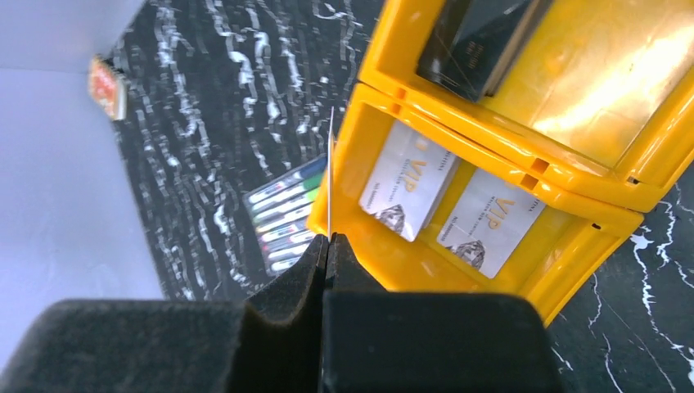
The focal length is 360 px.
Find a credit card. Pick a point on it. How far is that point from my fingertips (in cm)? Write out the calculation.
Where the fingertips would meet: pixel (328, 242), depth ≈ 14.9 cm
Credit card: pixel (415, 167), depth ≈ 26.8 cm
Ahead = object depth - fingertip depth = 26.8 - 14.9 = 11.9 cm
Right of the fingertips ≈ 5.9 cm
Down from the fingertips ≈ -4.2 cm
Distance = sqrt(ahead^2 + right^2 + down^2) = sqrt(11.9^2 + 5.9^2 + (-4.2)^2) = 13.9 cm
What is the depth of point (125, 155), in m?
0.647
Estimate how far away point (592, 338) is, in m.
0.246
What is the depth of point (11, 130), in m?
0.589
